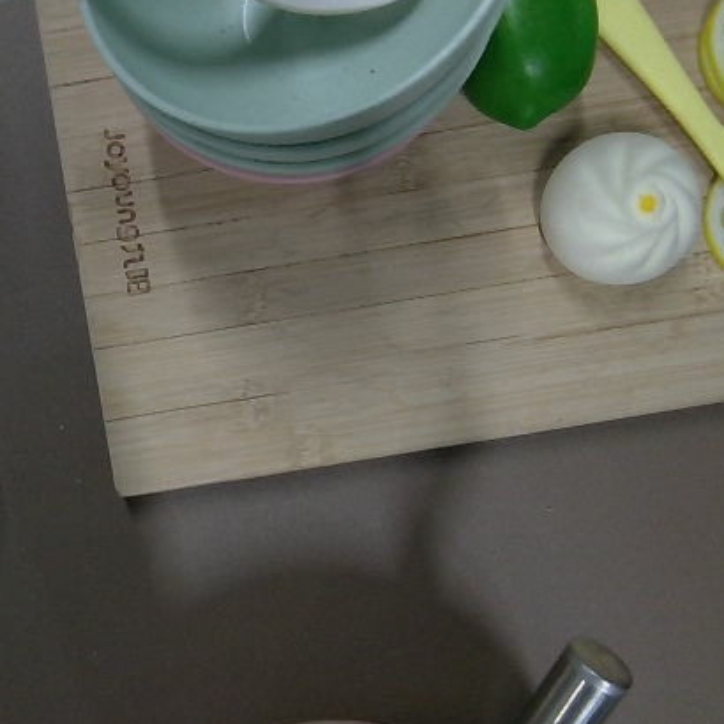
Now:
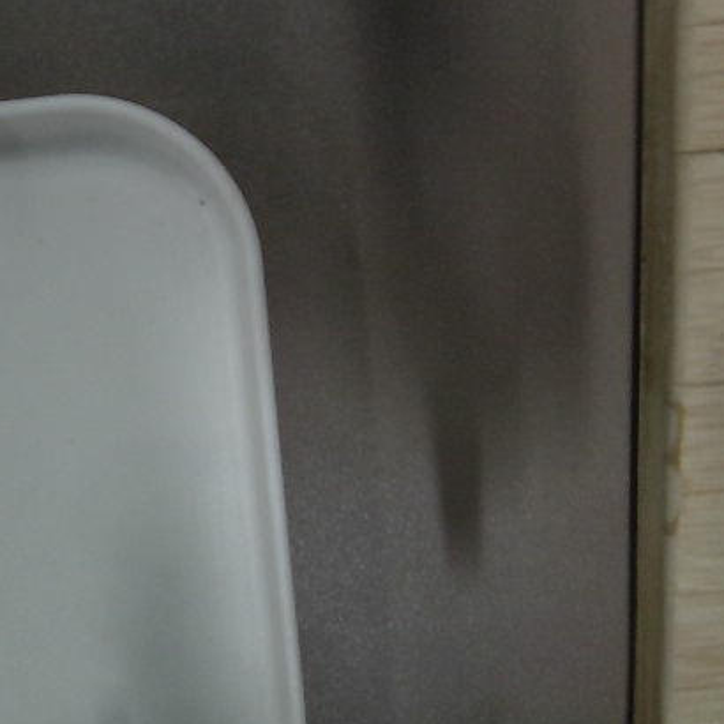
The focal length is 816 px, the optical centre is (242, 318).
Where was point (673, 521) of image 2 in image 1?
[78, 260]
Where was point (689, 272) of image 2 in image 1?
[60, 139]
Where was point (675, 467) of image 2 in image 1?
[71, 232]
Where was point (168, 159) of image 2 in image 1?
out of view
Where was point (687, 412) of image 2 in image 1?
[73, 205]
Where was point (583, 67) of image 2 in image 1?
[23, 60]
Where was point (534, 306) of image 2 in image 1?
[18, 173]
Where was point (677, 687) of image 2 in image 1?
[95, 348]
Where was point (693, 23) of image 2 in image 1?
[43, 31]
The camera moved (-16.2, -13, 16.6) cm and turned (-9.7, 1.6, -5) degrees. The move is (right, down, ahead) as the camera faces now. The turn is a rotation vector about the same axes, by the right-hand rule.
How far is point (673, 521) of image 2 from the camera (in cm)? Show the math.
Same point in image 1: (78, 260)
Lens distortion: small
With the camera's turn undone = (78, 260) rotated by (9.7, -1.6, 5) degrees = (61, 102)
Disparity in x = 61 - 673 = -612 px
Pixels from centre = 61 - 242 = -181 px
Depth = (focal length × move right - pixels from centre × move ahead) / disparity = (816 × (-16.2) - (-181) × 16.6) / (-612) = (-13219.2 - (-3004.6)) / (-612) = -10214.6 / (-612) = 16.7 cm
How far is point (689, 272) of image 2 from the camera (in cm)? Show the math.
Same point in image 1: (60, 139)
Lens distortion: small
With the camera's turn undone = (60, 139) rotated by (9.7, -1.6, 5) degrees = (49, -32)
Disparity in x = 49 - 689 = -640 px
Pixels from centre = 49 - 242 = -193 px
Depth = (focal length × move right - pixels from centre × move ahead) / disparity = (816 × (-16.2) - (-193) × 16.6) / (-640) = (-13219.2 - (-3203.8)) / (-640) = -10015.4 / (-640) = 15.6 cm
